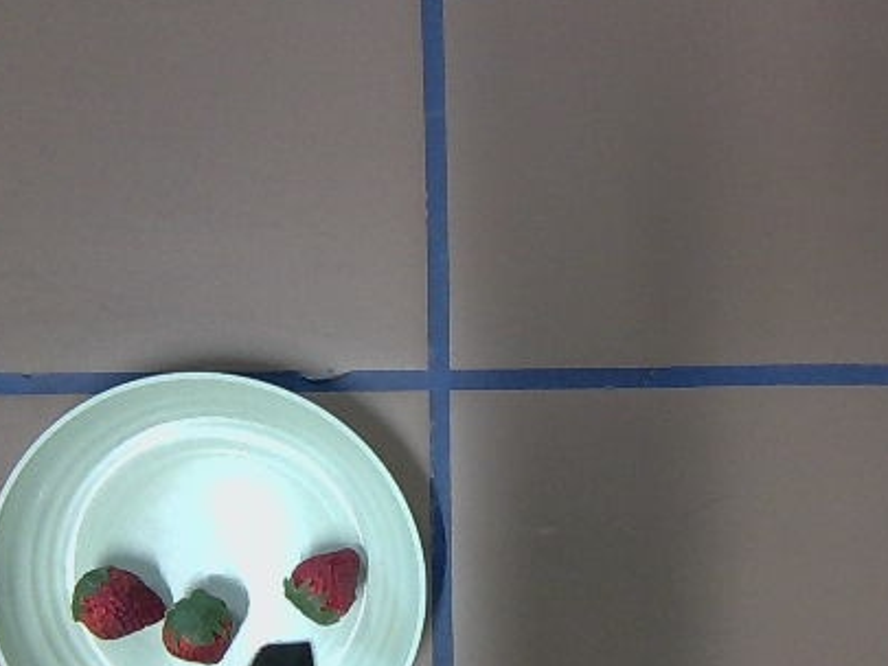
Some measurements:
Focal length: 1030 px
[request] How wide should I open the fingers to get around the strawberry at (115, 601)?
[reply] 1.4 inches wide.
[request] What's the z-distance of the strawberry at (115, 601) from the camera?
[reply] Roughly 18.1 inches.
